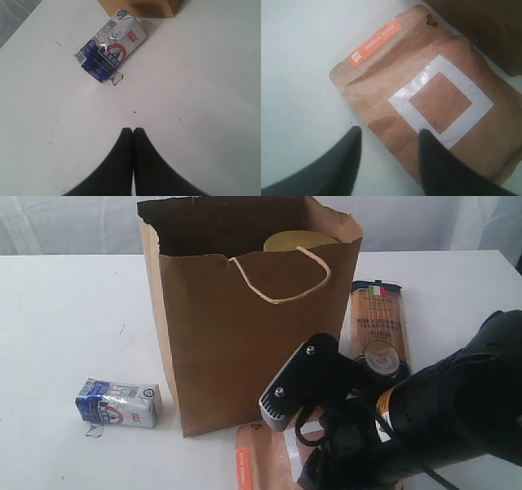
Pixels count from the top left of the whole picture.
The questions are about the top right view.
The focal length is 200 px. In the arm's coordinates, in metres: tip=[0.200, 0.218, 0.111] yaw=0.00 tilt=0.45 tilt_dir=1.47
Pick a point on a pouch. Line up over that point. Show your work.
Pouch: at (436, 93)
Where the gripper would land: (386, 132)
Gap right in the image ≈ 0.043 m
Gap up in the image ≈ 0.034 m
Image right, in the arm's axes = (cos(yaw), sin(yaw)) = (cos(0.00), sin(0.00)) = (1.000, 0.000)
Image up, in the arm's axes = (-sin(yaw), cos(yaw)) = (0.000, 1.000)
Move = gap right * image right + gap up * image up = 0.043 * (1.000, 0.000) + 0.034 * (0.000, 1.000) = (0.043, 0.034) m
Goal = tip + move = (0.200, 0.218) + (0.043, 0.034) = (0.243, 0.252) m
Length of the move = sqrt(0.043^2 + 0.034^2) = 0.055 m
Already lined up (within 0.02 m)? 0.055 >= 0.02, so no
